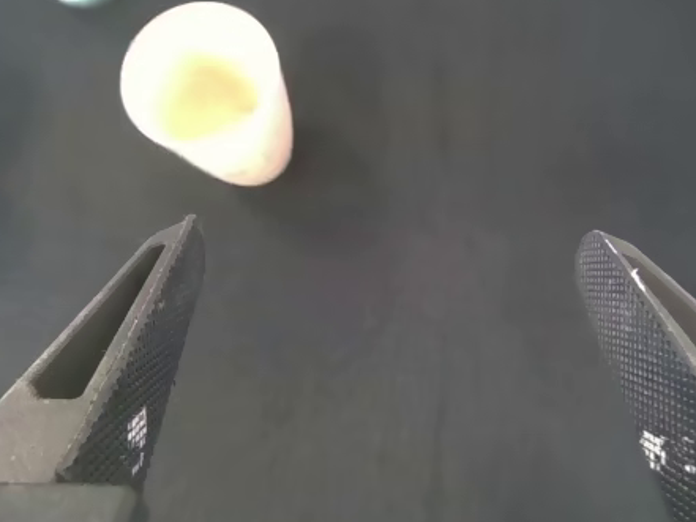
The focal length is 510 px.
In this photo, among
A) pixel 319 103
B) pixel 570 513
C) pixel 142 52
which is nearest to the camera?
pixel 142 52

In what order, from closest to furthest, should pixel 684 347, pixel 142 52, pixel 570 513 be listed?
pixel 684 347 → pixel 142 52 → pixel 570 513

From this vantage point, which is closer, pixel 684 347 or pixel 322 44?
pixel 684 347

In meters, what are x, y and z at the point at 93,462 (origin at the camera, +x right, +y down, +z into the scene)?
(-0.037, 0.030, 0.075)

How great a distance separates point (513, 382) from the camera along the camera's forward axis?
12.48 inches

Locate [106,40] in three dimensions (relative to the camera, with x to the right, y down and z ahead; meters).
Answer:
(-0.179, -0.164, 0.381)

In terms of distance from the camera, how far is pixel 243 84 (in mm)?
314

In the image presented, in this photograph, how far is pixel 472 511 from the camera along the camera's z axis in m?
0.307

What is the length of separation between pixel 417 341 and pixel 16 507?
27.6 centimetres

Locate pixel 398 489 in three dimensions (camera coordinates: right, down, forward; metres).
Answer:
(0.031, 0.141, 0.313)

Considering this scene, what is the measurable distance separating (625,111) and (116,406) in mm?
361

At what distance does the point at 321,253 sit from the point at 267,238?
0.038 meters

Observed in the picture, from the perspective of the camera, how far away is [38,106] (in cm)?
37.7

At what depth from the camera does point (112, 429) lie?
0.266ft

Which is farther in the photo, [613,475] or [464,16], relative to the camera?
[464,16]

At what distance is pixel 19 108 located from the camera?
1.241 feet

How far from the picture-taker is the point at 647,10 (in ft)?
1.145

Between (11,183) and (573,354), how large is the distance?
402mm

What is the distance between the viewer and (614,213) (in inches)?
12.91

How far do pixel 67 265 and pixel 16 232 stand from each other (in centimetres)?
4.7

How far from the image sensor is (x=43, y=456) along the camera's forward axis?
70mm

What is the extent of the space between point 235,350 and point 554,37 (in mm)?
304

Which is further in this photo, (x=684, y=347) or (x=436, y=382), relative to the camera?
(x=436, y=382)
